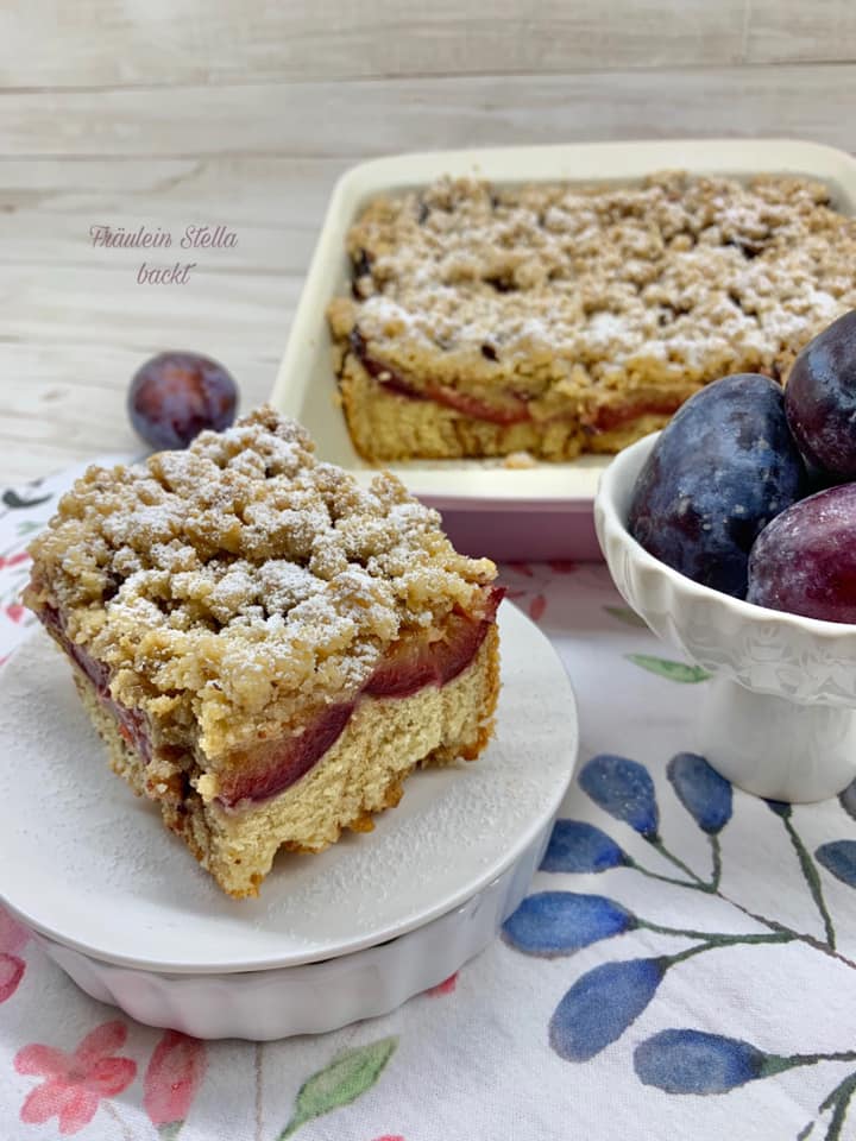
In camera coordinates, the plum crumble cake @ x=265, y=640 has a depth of 294 millimetres.
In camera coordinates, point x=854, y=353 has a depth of 301 millimetres.
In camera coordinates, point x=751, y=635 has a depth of 294 millimetres.
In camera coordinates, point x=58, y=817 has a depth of 315 millimetres.
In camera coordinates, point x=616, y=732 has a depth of 363 millimetres.
